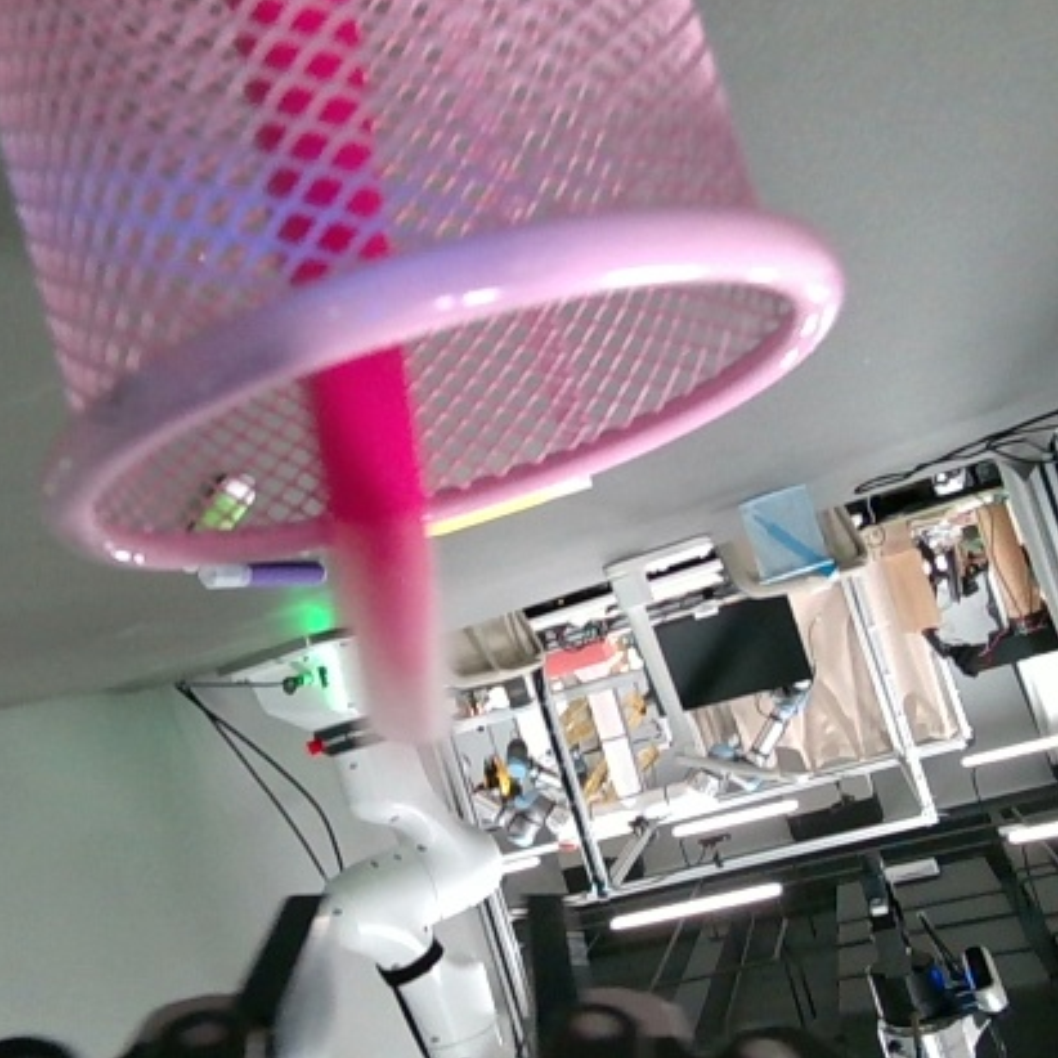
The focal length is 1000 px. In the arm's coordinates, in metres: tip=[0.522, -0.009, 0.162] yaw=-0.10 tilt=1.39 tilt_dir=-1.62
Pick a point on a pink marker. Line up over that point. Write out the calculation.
Pink marker: at (369, 454)
Where the gripper would land: (159, 84)
Offset right in the image ≈ 0.018 m
Offset up in the image ≈ 0.039 m, after correcting for the viewing angle (in raw pixels, the point is below the landing spot)
Image right, in the arm's axes = (cos(yaw), sin(yaw)) = (cos(-0.10), sin(-0.10)) = (0.995, -0.100)
Image up, in the arm's axes = (-sin(yaw), cos(yaw)) = (0.100, 0.995)
Move = offset right × image right + offset up × image up = 0.018 × (0.995, -0.100) + 0.039 × (0.100, 0.995) = (0.022, 0.037) m
Goal = tip + move = (0.522, -0.009) + (0.022, 0.037) = (0.544, 0.028) m
Distance to move = √(0.022² + 0.037²) = 0.043 m
Lined up before the move (within 0.02 m)? 0.043 ≥ 0.02, so no
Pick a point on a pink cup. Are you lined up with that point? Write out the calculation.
Pink cup: at (716, 261)
Where the gripper would land: (159, 84)
Offset right in the image ≈ 0.052 m
Offset up in the image ≈ 0.094 m, after correcting for the viewing angle (in raw pixels, the point is below the landing spot)
Image right, in the arm's axes = (cos(yaw), sin(yaw)) = (cos(-0.10), sin(-0.10)) = (0.995, -0.100)
Image up, in the arm's axes = (-sin(yaw), cos(yaw)) = (0.100, 0.995)
Move = offset right × image right + offset up × image up = 0.052 × (0.995, -0.100) + 0.094 × (0.100, 0.995) = (0.061, 0.088) m
Goal = tip + move = (0.522, -0.009) + (0.061, 0.088) = (0.583, 0.079) m
Distance to move = √(0.061² + 0.088²) = 0.107 m
Lined up (within 0.02 m)? 0.107 ≥ 0.02, so no
